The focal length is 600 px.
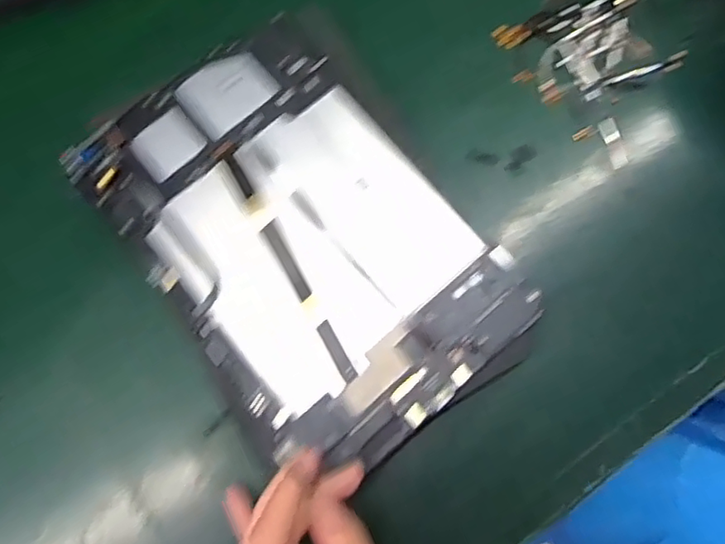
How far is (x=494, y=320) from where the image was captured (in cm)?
31.3

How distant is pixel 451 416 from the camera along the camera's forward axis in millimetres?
358

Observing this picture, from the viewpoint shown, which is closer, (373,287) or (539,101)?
(373,287)

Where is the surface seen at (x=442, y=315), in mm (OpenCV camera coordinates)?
(43, 23, 319)

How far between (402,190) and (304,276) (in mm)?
72

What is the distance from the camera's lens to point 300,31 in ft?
1.168

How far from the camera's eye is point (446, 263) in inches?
12.91

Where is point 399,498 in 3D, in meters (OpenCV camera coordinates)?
(0.021, 0.126, 0.340)

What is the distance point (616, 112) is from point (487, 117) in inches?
3.21

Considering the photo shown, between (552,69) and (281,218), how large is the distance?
19.5cm

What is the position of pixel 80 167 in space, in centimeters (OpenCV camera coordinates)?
(-15.5, -5.8, 34.6)

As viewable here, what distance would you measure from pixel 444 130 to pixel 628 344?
17.2 cm

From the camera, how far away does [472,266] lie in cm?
32.4

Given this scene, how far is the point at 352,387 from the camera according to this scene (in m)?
0.318

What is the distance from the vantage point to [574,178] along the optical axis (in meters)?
0.355

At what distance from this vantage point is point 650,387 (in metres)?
0.338

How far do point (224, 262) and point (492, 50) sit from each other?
214 millimetres

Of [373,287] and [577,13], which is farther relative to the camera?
[577,13]

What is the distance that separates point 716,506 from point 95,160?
1.273 feet

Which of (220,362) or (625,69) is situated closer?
(220,362)

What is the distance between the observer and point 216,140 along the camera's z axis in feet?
1.147
